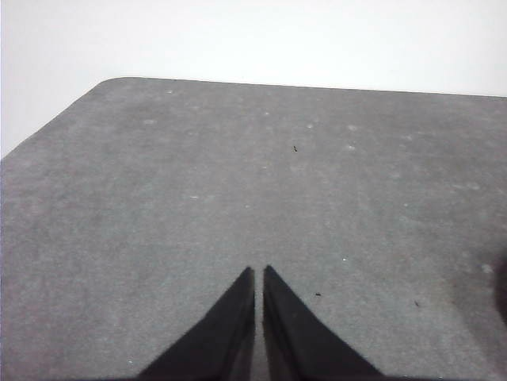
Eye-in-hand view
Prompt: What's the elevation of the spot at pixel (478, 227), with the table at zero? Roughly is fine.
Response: around 0 centimeters

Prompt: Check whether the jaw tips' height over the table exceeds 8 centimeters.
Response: yep

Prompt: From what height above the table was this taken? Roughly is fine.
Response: around 21 centimeters

